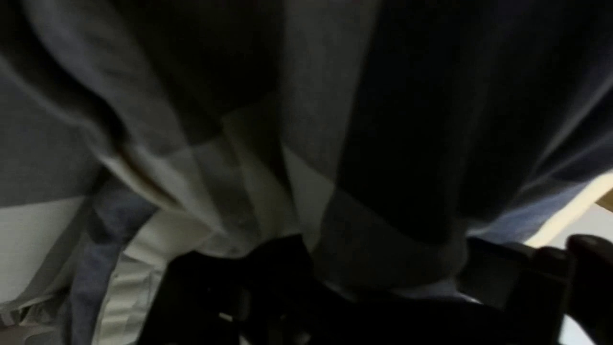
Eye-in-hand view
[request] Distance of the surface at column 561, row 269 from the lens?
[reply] The surface at column 561, row 269 sits about 9.7 cm away.
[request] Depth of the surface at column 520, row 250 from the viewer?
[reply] Approximately 11.7 cm.
